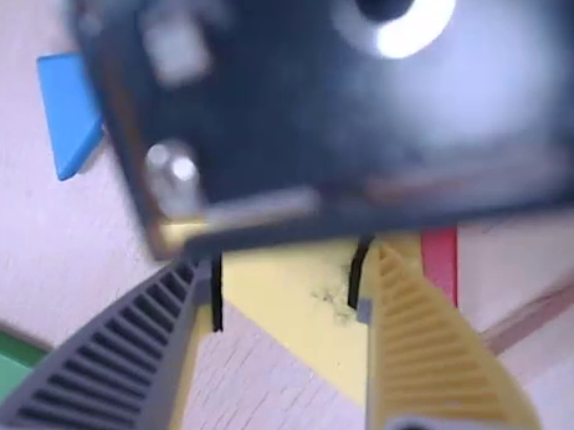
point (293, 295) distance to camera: 15 cm
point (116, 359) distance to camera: 9 cm
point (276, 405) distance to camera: 17 cm
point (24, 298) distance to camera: 18 cm
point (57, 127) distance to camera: 15 cm
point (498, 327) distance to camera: 15 cm
